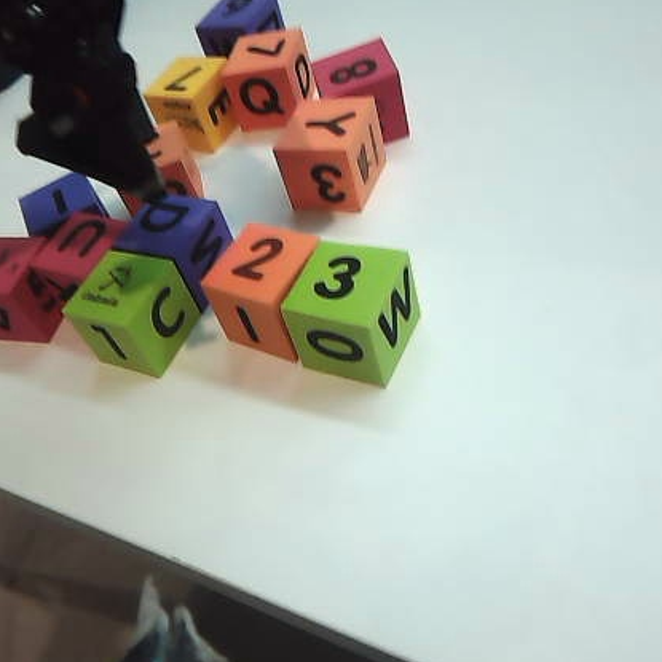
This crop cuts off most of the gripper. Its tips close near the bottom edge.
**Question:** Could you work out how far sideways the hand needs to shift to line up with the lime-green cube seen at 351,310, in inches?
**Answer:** right 2.3

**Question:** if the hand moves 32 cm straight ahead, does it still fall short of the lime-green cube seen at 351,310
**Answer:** No.

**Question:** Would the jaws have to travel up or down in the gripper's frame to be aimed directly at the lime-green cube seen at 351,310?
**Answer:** down

